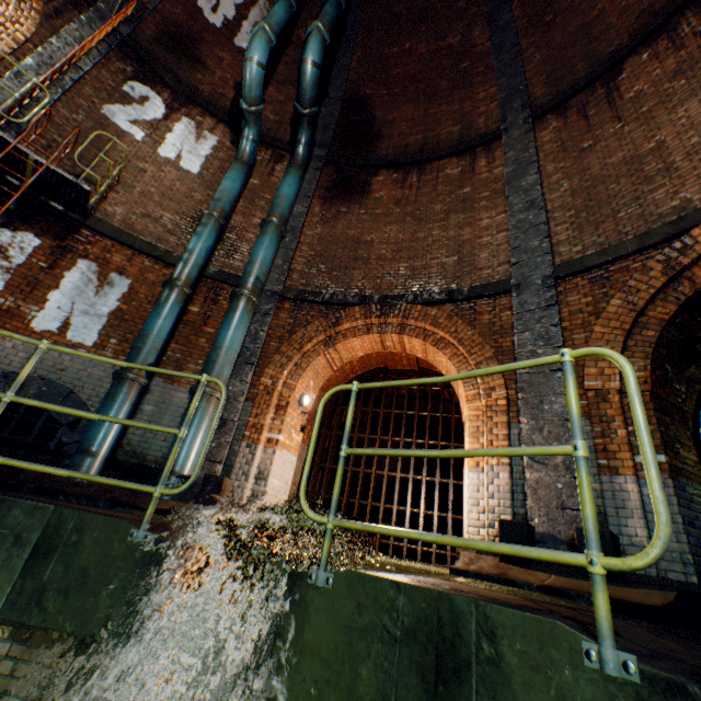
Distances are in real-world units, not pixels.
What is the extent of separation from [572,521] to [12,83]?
1151 centimetres

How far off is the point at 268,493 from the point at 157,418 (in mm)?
2410

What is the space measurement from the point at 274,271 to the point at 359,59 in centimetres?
850

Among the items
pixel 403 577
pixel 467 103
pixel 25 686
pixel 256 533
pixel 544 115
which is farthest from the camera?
pixel 467 103

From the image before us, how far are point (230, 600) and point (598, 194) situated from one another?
8.02 meters

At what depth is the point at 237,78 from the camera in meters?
10.4

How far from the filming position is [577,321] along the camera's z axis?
216 inches

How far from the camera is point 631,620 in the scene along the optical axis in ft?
8.14

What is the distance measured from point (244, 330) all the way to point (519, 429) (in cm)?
517

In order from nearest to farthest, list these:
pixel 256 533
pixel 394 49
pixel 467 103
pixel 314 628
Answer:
pixel 314 628 → pixel 256 533 → pixel 467 103 → pixel 394 49

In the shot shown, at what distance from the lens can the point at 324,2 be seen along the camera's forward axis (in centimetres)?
940

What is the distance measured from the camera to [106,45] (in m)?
7.96

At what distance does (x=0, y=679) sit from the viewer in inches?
95.5

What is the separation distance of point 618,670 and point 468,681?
62 cm

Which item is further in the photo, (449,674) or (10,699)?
(10,699)

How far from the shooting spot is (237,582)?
312 cm

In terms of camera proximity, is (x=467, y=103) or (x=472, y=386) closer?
(x=472, y=386)

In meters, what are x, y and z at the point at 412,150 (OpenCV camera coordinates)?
(1.80, -5.82, 10.20)

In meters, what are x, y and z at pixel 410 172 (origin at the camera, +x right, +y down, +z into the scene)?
(1.66, -4.96, 9.77)

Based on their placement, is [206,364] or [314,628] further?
[206,364]

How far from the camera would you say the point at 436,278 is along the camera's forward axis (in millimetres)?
7531

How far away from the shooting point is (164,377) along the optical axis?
6.62 meters

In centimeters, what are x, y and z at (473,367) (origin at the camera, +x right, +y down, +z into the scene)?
(211, 29, 601)
